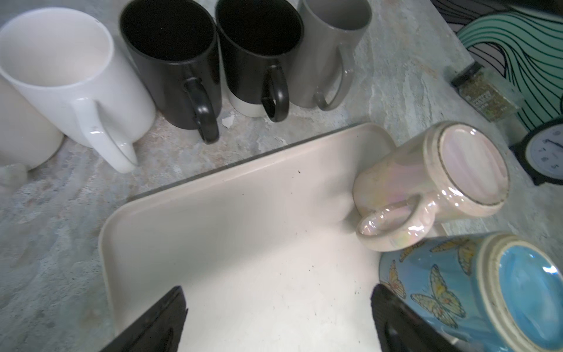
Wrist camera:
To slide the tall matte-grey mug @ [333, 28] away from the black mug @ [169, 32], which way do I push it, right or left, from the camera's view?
right
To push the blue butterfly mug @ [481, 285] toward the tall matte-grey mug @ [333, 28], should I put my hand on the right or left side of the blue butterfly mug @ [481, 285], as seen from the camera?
right
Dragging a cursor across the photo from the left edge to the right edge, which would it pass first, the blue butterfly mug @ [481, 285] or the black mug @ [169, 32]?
the black mug
